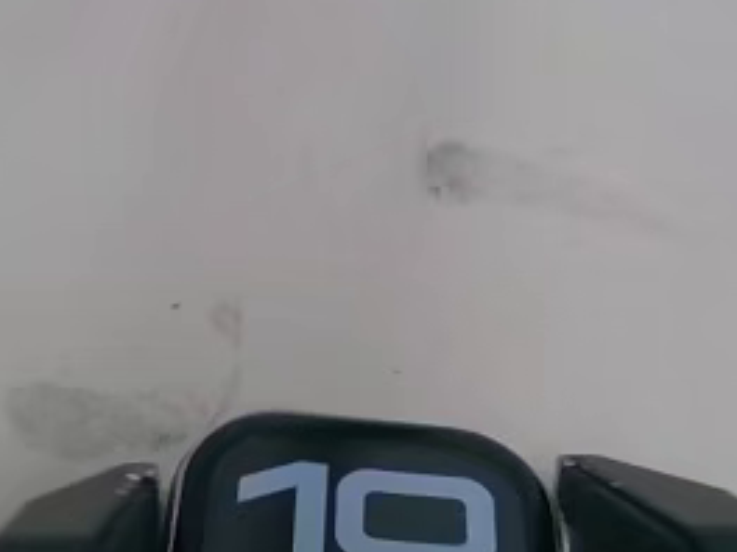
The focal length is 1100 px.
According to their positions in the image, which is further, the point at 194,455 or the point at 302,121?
the point at 302,121

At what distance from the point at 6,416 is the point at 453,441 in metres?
0.045

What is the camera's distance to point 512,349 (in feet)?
0.394

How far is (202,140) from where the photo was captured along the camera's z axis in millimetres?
134

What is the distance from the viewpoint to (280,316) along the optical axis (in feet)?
0.393

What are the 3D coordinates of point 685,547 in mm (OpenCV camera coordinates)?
(22, 19, 77)

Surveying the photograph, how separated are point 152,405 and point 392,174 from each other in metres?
0.041

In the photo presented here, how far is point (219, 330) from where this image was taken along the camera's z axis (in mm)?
118

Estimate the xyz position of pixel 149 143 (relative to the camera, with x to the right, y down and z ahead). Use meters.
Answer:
(-0.026, -0.016, 0.133)

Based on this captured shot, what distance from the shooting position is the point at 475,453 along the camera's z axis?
0.100m

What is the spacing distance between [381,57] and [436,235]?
29mm

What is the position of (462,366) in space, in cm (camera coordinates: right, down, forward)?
(1.0, 1.0, 11.8)

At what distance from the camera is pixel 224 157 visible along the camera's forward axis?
0.435 ft

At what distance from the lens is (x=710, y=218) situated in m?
0.133

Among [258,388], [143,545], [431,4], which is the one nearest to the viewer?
[143,545]

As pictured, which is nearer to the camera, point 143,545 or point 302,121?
point 143,545

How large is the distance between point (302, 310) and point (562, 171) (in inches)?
1.45

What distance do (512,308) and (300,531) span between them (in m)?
0.042

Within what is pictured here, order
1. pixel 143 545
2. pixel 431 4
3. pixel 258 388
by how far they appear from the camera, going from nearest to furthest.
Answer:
pixel 143 545 < pixel 258 388 < pixel 431 4

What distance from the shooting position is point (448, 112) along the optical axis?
13.9 cm

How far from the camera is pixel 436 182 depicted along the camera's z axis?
0.133 meters

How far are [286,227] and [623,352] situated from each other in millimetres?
39
